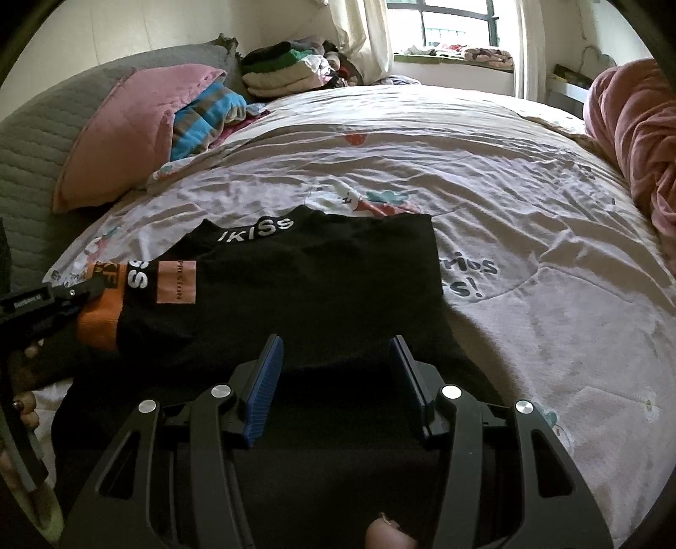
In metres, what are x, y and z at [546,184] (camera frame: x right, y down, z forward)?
(0.340, -0.150, 0.294)

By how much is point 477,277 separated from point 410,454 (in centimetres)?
16.2

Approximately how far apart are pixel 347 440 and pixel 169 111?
778 millimetres

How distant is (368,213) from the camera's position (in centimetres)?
29.5

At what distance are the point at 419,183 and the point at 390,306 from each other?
0.692 ft

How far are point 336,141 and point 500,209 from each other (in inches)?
12.92

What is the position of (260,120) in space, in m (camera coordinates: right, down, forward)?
(-0.297, -0.623, 0.861)

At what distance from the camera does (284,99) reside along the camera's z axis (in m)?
1.22

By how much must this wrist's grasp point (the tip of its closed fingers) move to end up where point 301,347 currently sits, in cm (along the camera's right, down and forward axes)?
(-2.5, 1.4, 5.2)

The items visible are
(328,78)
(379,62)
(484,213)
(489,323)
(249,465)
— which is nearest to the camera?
(249,465)

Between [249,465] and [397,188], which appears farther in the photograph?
[397,188]

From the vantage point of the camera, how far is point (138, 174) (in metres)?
0.48

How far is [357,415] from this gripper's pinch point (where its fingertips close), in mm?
53

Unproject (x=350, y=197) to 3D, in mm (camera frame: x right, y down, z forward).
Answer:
(19, -104, 325)

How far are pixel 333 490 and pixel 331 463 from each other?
0.72 inches

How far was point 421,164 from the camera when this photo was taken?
36.0 cm

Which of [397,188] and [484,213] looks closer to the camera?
[484,213]

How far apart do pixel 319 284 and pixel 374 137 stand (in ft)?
1.18

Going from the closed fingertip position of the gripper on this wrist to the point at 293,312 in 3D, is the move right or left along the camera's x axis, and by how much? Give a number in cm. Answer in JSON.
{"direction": "left", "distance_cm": 3.5}

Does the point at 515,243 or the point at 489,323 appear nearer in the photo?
the point at 489,323

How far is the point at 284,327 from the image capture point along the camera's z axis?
19.6 cm

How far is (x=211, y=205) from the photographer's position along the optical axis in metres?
0.38

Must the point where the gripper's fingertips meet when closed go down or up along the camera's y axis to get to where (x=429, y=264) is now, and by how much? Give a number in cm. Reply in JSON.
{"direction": "up", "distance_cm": 4.7}

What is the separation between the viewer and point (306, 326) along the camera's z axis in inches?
7.64

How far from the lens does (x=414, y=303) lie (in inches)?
7.38

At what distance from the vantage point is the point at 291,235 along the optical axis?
0.912 feet

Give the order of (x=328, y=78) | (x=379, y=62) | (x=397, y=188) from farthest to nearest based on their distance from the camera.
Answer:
(x=379, y=62)
(x=328, y=78)
(x=397, y=188)
